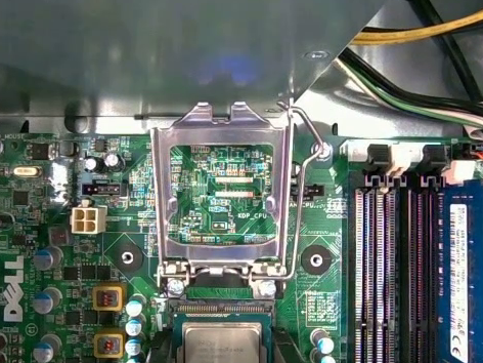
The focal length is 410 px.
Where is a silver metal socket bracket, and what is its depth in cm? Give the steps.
Pixel: (183, 260)
Opposite edges: (221, 119), (225, 272)
Span in the image = sqrt((225 - 221)**2 + (272 - 119)**2) = 153 px
True span ~ 5.9 cm
Distance from the camera = focal length * true span / span in the image = 410 * 5.9 / 153 = 15.8 cm
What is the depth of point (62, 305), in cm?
16.3
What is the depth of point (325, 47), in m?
0.091
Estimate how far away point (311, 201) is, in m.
0.161
